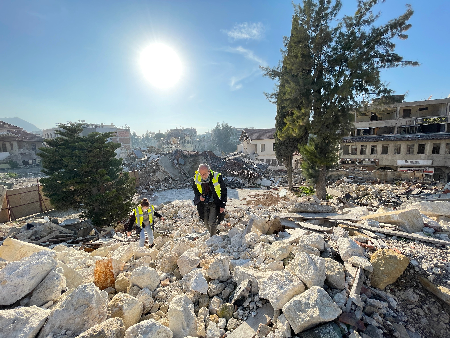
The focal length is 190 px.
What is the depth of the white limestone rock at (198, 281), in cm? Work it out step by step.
Edges: (200, 271), (200, 292)
Physical size: about 25.2 cm
Size in the image = 292 - 271 = 21 px
Distance from the camera = focal length * physical size / size in the image = 190 * 25.2 / 21 = 228.0 cm
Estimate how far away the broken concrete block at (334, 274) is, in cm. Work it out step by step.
Edges: (334, 260), (336, 288)
Physical size: about 31.7 cm
Size in the image = sqrt((336 - 334)^2 + (288 - 260)^2) = 28 px
Distance from the camera = focal length * physical size / size in the image = 190 * 31.7 / 28 = 215.1 cm
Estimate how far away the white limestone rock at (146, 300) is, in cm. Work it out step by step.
Edges: (141, 289), (149, 310)
Physical size: about 25.1 cm
Size in the image = sqrt((149 - 141)^2 + (310 - 289)^2) = 22 px
Distance from the camera = focal length * physical size / size in the image = 190 * 25.1 / 22 = 216.8 cm
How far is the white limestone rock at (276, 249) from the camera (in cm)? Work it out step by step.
Edges: (263, 247), (292, 247)
Physical size: about 40.2 cm
Size in the image = 292 - 263 = 29 px
Distance from the camera = focal length * physical size / size in the image = 190 * 40.2 / 29 = 263.4 cm
